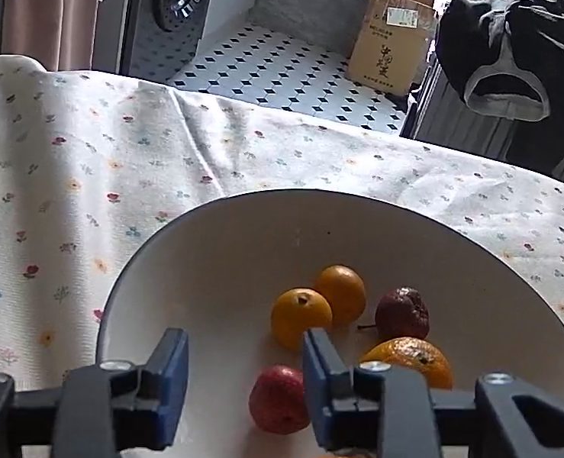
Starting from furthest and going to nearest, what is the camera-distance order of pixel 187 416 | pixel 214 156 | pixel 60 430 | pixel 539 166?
pixel 539 166 > pixel 214 156 > pixel 187 416 > pixel 60 430

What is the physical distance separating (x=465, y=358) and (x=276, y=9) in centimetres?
262.4

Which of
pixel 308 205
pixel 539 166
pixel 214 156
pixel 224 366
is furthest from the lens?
pixel 539 166

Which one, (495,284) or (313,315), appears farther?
(495,284)

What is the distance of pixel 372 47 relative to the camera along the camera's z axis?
2.313 metres

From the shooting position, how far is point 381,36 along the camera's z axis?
7.461ft

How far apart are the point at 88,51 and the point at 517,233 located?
1.114 meters

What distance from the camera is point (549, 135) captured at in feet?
3.493

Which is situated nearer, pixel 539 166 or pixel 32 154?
pixel 32 154

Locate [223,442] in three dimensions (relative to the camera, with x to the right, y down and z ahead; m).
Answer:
(-0.020, 0.077, 0.193)

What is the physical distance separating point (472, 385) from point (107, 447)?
205mm

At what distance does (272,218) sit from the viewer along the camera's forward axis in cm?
25.7

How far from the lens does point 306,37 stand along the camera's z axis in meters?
2.649

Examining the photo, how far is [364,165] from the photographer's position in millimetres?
387

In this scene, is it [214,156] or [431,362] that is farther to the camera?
[214,156]

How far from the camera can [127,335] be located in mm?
183

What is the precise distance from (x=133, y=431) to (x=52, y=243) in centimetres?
16.9

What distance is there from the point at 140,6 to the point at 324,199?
145.6cm

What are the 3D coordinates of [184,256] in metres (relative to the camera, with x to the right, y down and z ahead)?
(-0.039, 0.011, 0.223)

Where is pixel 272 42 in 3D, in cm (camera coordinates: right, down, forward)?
(-4.0, -86.3, 253.4)

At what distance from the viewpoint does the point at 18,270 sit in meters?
0.233

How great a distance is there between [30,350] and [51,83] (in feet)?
0.650

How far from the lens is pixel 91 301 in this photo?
0.734 feet
